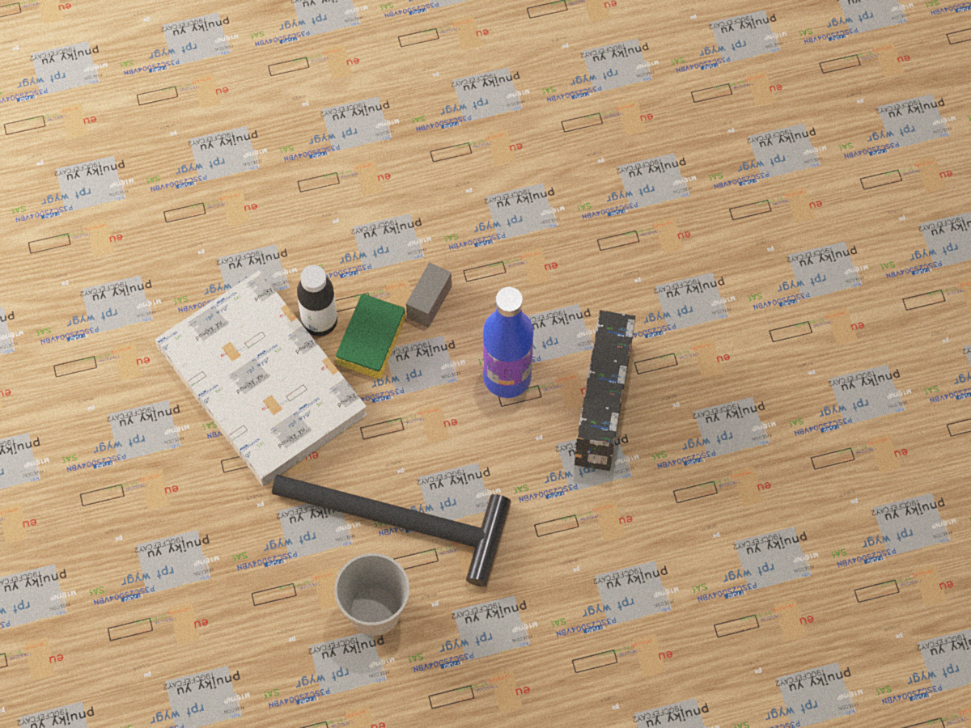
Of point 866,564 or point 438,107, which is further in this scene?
point 438,107

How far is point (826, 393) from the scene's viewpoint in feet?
10.161

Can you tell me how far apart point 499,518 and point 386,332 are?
28.0 centimetres

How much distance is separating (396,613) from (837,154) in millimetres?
856

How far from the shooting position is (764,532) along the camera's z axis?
3.027 metres

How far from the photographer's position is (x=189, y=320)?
10.184 feet

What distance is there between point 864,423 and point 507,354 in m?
0.462

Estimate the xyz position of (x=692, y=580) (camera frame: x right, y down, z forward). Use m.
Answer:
(0.248, 0.260, 3.003)

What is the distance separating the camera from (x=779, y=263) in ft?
10.388

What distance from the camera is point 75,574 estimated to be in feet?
9.859

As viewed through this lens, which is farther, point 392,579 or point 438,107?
point 438,107

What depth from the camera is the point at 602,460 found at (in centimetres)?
302.8

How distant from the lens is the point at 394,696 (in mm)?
2947

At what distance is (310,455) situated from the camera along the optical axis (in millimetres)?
3065

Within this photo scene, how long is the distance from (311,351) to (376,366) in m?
0.083

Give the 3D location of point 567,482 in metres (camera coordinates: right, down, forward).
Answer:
(0.100, 0.144, 3.051)
